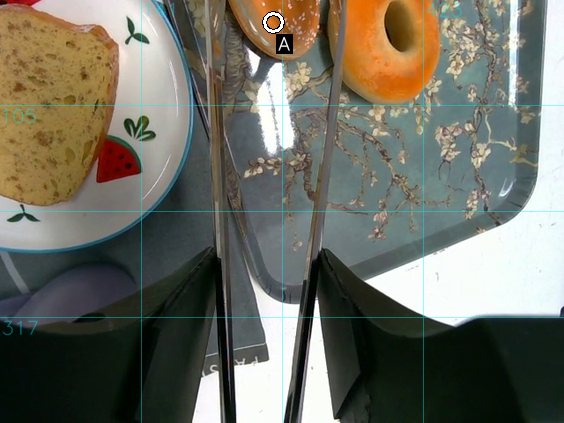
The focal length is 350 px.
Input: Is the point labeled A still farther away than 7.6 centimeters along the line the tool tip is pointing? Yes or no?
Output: yes
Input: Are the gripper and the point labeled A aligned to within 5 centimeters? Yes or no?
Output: yes
